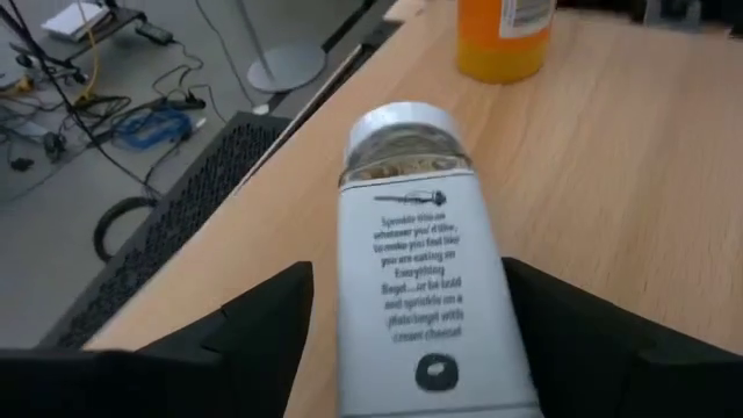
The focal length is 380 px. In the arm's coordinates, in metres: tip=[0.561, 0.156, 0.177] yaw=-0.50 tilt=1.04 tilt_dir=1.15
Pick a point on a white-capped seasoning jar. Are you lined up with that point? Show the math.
White-capped seasoning jar: at (420, 273)
Going straight down, the gripper lands at: (409, 278)
Error right in the picture ≈ 0.003 m
Error up in the picture ≈ -0.008 m
Picture right, in the arm's axes = (cos(yaw), sin(yaw)) = (cos(-0.50), sin(-0.50)) = (0.878, -0.479)
Picture up, in the arm's axes = (-sin(yaw), cos(yaw)) = (0.479, 0.878)
Move = error right * picture right + error up * picture up = 0.003 * (0.878, -0.479) + (-0.008) * (0.479, 0.878) = (-0.001, -0.008) m
New position = tip + move = (0.561, 0.156) + (-0.001, -0.008) = (0.560, 0.148) m
Distance to move = sqrt((-0.001)^2 + (-0.008)^2) = 0.008 m
Lined up (within 0.02 m)? 0.008 < 0.02, so yes
